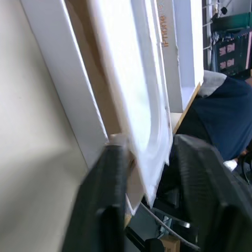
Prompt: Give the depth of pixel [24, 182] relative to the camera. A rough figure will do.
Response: Somewhere near 84 millimeters.

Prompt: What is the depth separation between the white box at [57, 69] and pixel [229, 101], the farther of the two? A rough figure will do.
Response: My estimate is 801 millimeters.

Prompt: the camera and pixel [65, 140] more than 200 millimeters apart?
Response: nope

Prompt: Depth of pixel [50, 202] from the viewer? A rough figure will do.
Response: I'd estimate 94 millimeters.

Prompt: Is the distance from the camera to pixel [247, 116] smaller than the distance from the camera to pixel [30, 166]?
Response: nope

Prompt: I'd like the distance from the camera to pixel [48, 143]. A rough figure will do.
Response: It's about 92 millimeters away.

